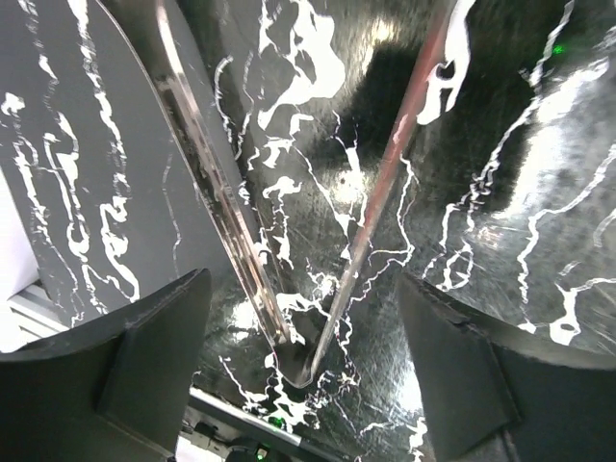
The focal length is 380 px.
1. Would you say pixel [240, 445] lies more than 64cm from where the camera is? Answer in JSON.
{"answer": false}
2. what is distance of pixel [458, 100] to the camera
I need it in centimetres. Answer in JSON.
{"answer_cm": 14.3}
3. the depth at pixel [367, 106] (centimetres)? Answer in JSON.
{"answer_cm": 15.7}
